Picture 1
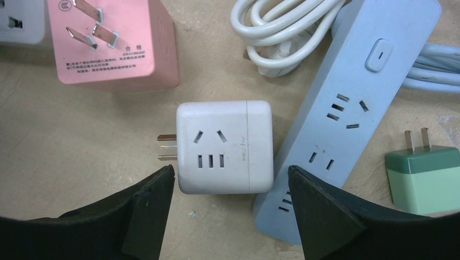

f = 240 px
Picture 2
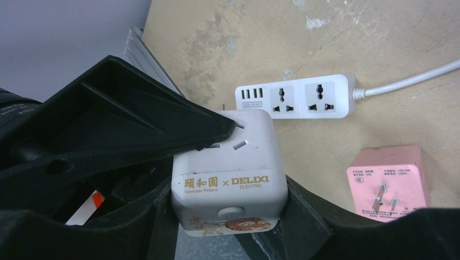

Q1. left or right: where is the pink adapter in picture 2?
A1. Right

